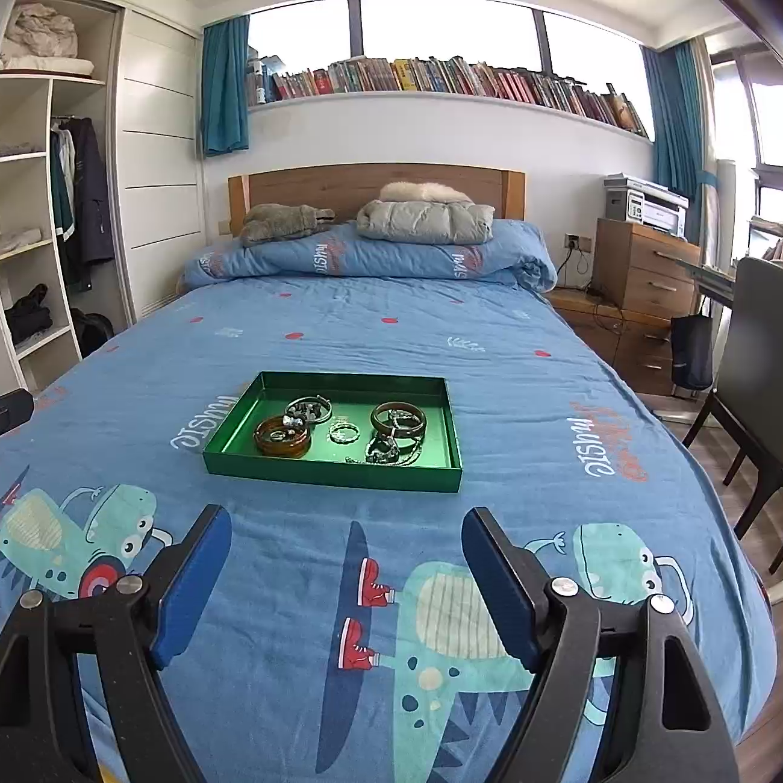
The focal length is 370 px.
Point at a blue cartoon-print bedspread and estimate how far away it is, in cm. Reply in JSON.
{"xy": [346, 651], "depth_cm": 25.2}
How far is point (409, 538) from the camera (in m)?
0.345
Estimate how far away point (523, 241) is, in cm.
130.4
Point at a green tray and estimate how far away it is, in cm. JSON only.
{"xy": [359, 387], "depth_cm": 58.5}
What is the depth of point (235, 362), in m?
0.721
